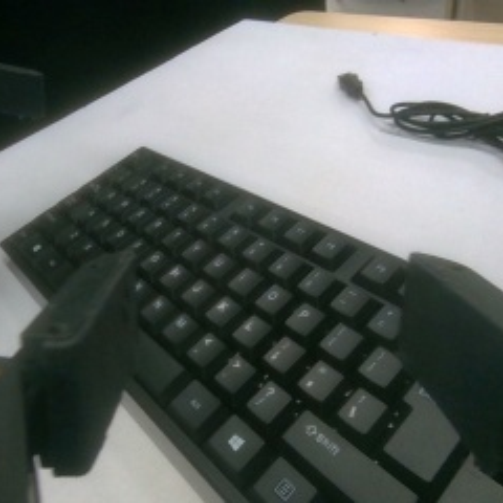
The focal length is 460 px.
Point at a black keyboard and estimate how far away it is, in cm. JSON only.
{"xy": [273, 386], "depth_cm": 17.9}
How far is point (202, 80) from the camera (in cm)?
46.8
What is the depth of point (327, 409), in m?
0.169
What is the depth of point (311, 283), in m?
0.210
